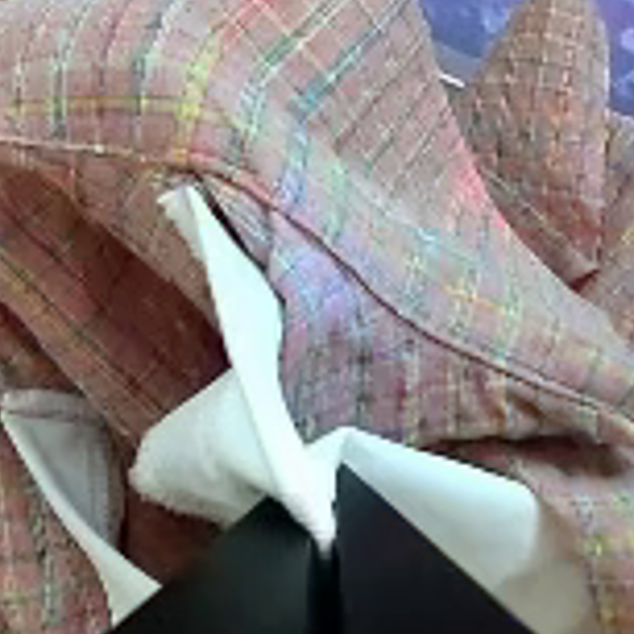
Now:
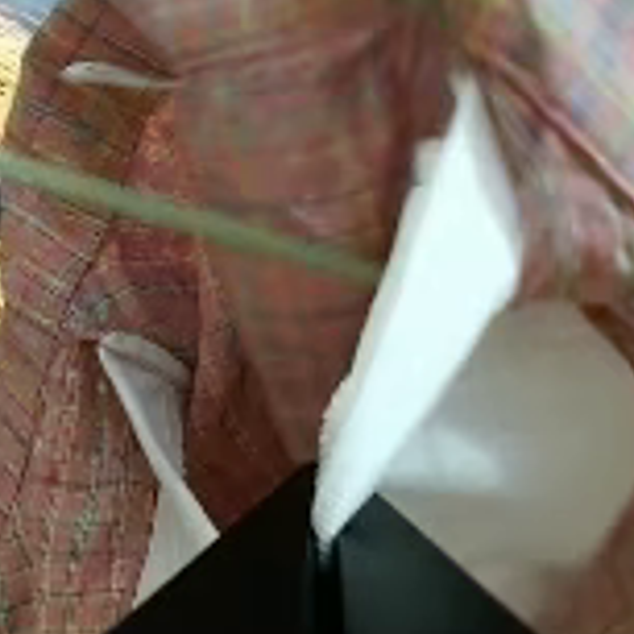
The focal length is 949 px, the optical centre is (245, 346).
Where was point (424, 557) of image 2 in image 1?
on the gripper
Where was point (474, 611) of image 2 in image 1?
on the gripper
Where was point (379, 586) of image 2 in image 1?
on the gripper
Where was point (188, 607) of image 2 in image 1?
on the gripper
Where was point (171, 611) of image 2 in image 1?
on the gripper
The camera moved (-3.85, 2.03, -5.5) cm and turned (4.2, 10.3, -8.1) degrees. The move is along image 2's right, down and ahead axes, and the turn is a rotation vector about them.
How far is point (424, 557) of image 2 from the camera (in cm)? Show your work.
Same point in image 1: it moves with the camera, so can't triangulate
Estimated depth ≈ 12.5 cm
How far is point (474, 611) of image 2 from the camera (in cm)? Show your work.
Same point in image 1: it moves with the camera, so can't triangulate
Estimated depth ≈ 11.0 cm
